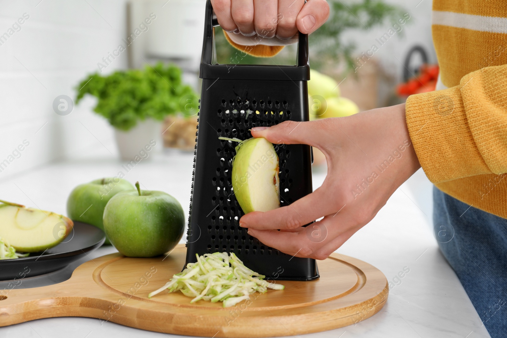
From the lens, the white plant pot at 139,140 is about one hundred thirty-seven centimetres away.
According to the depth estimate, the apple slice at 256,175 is sixty-six centimetres from the camera.
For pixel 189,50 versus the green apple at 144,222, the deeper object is pixel 189,50.
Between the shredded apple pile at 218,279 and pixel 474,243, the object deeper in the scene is pixel 474,243.
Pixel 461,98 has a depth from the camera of sixty-two centimetres.
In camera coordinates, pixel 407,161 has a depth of sixty-three centimetres.
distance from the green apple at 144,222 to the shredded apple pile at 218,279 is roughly twelve centimetres
